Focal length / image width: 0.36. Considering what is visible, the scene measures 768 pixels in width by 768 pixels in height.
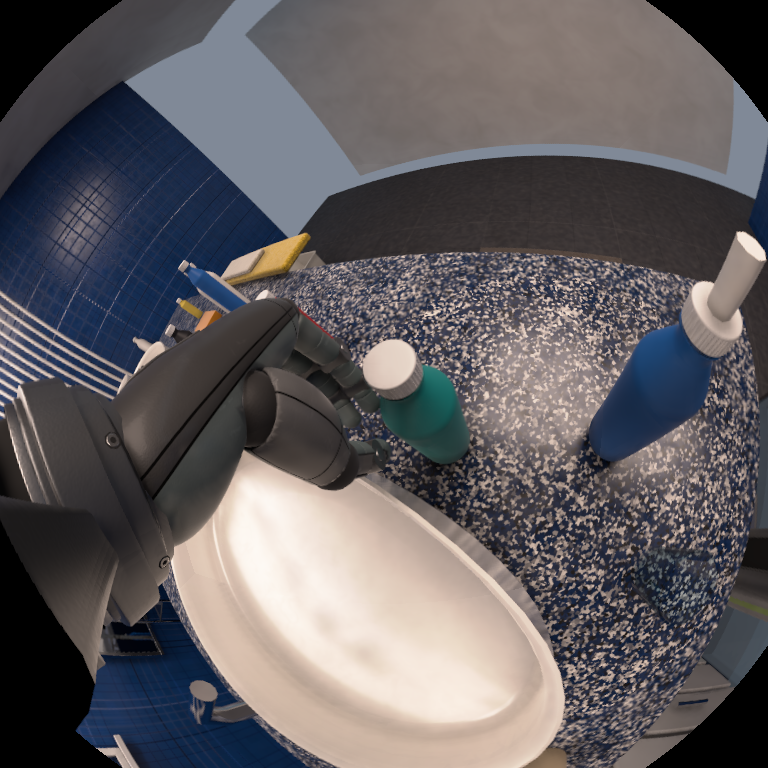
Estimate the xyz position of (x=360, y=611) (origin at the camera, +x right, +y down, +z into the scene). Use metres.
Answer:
(-0.030, 0.291, 0.275)

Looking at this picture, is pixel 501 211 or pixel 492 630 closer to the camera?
pixel 492 630

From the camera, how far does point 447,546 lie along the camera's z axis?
0.17 metres

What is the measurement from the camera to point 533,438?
28.6cm

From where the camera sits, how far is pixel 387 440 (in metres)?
0.38

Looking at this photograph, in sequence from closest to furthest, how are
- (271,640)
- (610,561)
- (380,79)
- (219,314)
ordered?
(610,561) → (271,640) → (219,314) → (380,79)

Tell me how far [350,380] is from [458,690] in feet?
1.19

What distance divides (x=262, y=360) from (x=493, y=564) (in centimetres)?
22.6

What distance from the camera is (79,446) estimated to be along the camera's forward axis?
1.10 inches

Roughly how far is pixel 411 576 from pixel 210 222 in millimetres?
2500

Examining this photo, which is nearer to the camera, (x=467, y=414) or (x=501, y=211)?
(x=467, y=414)

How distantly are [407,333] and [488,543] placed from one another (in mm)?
320

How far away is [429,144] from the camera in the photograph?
92.86 inches

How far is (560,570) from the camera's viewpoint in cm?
20.9

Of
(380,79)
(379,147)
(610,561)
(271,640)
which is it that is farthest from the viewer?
(379,147)

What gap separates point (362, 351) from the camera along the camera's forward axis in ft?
1.53

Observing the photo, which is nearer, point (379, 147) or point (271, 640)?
point (271, 640)

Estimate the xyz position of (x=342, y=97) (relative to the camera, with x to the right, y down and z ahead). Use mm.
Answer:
(-472, -3256, 1958)

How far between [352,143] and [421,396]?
12.922 feet

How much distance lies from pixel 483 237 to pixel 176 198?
228.1cm

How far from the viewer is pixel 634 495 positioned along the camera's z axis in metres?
0.20

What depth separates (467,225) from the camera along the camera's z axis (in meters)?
1.72

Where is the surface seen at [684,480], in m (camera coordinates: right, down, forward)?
(0.336, 0.108, 0.168)
